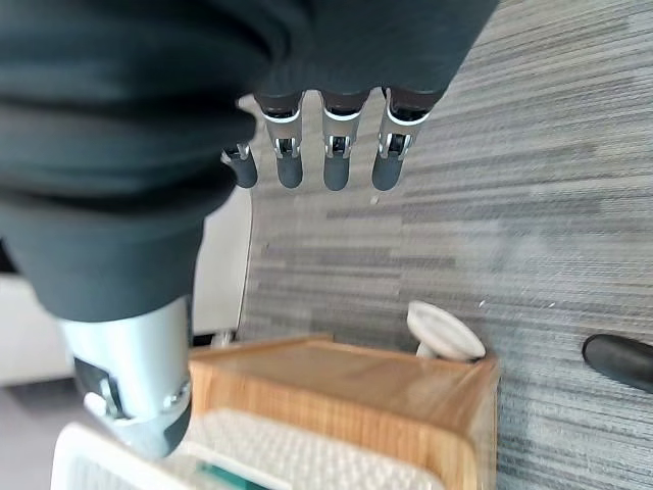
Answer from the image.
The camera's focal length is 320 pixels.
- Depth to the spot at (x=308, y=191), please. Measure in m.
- 0.822 m.
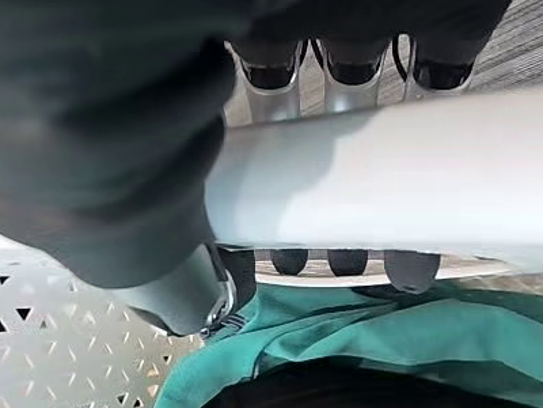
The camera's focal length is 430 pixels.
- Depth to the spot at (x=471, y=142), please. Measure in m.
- 0.062 m.
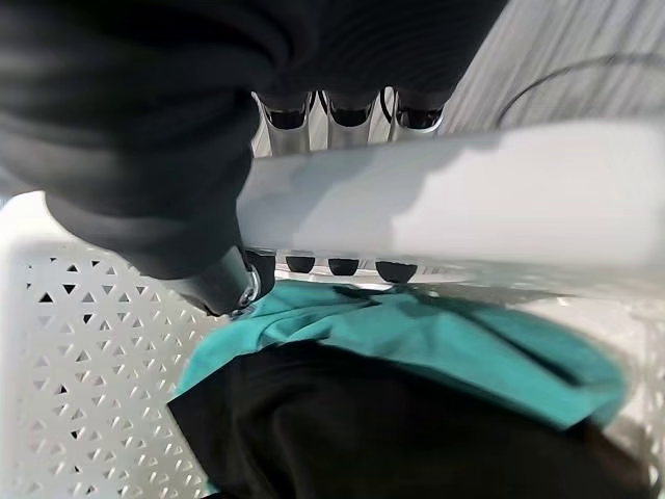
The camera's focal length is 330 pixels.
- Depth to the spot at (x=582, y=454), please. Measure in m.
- 0.117 m.
